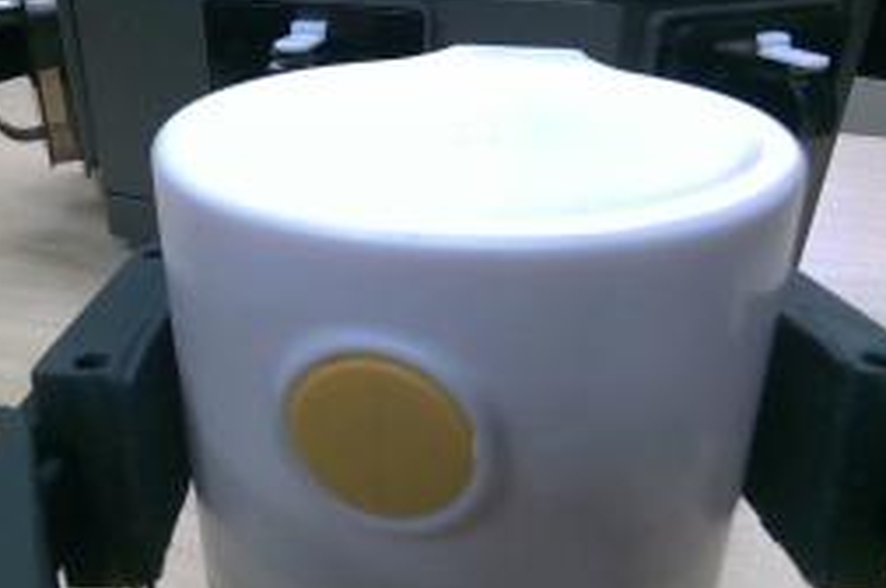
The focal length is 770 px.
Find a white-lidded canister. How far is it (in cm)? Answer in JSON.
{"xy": [478, 225], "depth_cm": 5.6}
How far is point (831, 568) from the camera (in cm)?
7.4
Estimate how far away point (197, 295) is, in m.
0.068
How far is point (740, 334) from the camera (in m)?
0.066
